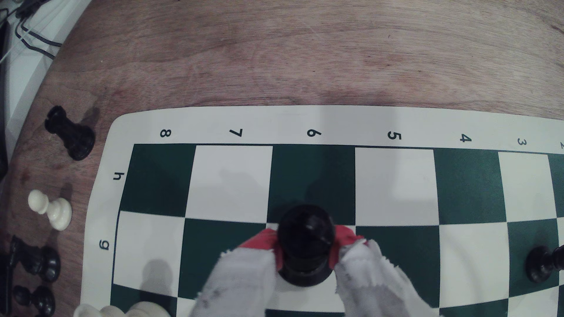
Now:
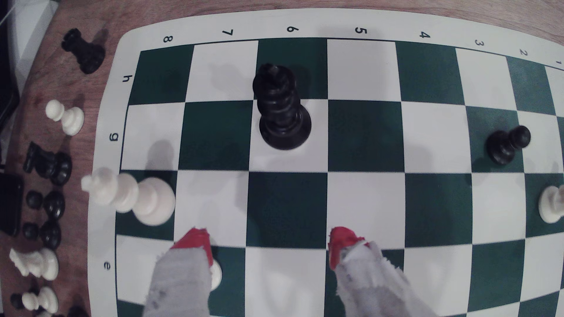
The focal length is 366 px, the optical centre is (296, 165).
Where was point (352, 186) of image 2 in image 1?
out of view
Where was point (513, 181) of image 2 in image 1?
[547, 297]
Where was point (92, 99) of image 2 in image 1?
[81, 192]
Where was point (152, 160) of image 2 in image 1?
[148, 280]
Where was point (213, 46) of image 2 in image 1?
[218, 148]
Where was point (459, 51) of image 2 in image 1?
[502, 155]
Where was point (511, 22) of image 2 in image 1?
[552, 109]
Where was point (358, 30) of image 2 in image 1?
[391, 135]
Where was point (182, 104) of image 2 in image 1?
[182, 219]
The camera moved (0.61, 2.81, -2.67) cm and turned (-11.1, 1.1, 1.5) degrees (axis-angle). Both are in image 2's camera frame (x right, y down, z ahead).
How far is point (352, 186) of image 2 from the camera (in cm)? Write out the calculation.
In image 1: out of view, so can't triangulate
Depth by eye ≈ 16.8 cm
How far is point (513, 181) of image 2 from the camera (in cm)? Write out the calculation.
In image 1: (547, 297)
Lens distortion: too large to triangulate
Depth by eye ≈ 16.2 cm
